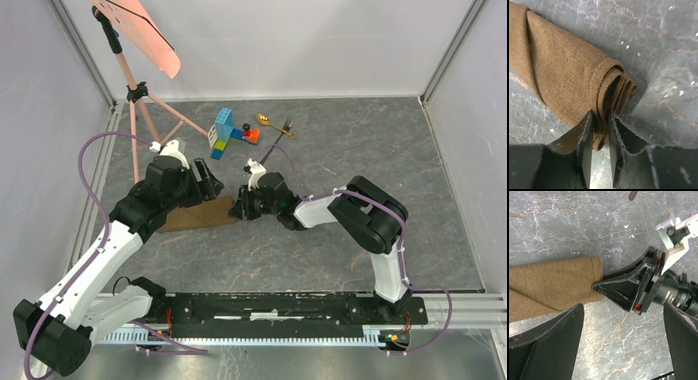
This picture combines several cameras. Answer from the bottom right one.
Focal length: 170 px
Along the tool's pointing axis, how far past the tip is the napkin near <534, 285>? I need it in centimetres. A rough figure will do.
9

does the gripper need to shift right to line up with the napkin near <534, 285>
no

